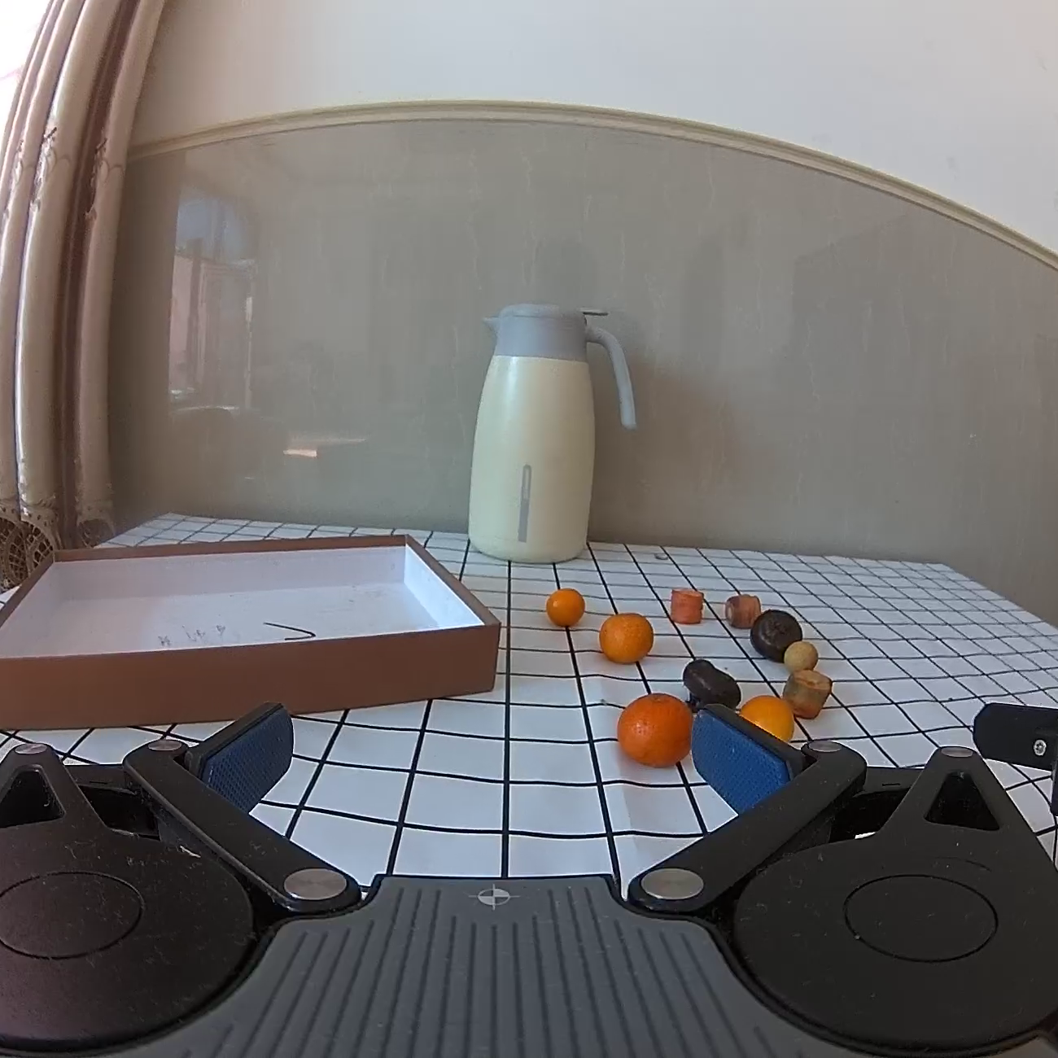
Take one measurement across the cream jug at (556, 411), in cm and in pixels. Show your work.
Actual size ≈ 27.2 cm
Opposite edges: (540, 563), (568, 309)
Size in the image = sqrt((568 - 540)^2 + (563 - 309)^2) = 256 px
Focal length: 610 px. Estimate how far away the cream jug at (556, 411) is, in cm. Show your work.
Depth = focal length * actual size / size in the image = 610 * 27.2 / 256 = 64.8 cm
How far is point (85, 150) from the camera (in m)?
0.548
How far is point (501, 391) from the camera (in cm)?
62.1
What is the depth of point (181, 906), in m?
0.052
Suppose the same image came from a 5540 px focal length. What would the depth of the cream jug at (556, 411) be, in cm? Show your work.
Depth = focal length * actual size / size in the image = 5540 * 27.2 / 256 = 588.6 cm
